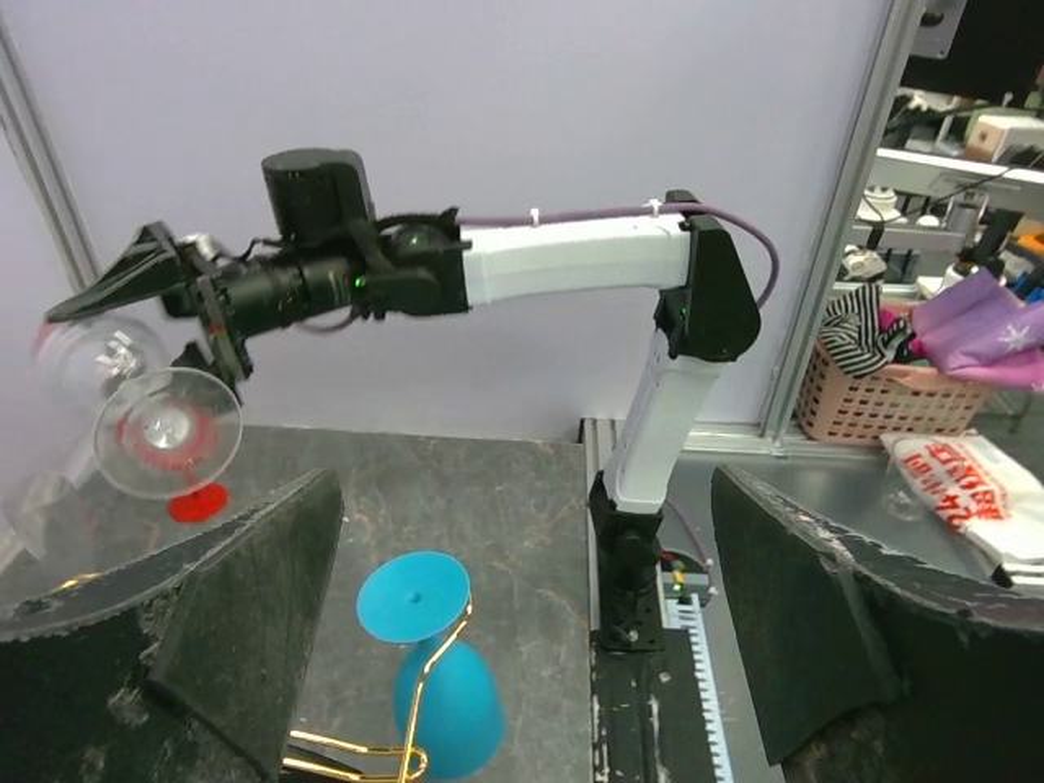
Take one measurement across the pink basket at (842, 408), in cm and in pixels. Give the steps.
True size ~ 24.3 cm
Edge pixels: (802, 388), (968, 424)
Apparent size = sqrt((968 - 802)**2 + (424 - 388)**2) = 170 px
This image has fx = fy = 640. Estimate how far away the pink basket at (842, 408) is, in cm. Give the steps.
Distance from the camera = focal length * true size / apparent size = 640 * 24.3 / 170 = 91.5 cm
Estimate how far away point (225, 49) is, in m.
0.739
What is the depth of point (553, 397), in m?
1.015
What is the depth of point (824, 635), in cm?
9.0
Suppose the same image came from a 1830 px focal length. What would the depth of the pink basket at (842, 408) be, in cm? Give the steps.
Distance from the camera = focal length * true size / apparent size = 1830 * 24.3 / 170 = 261.6 cm
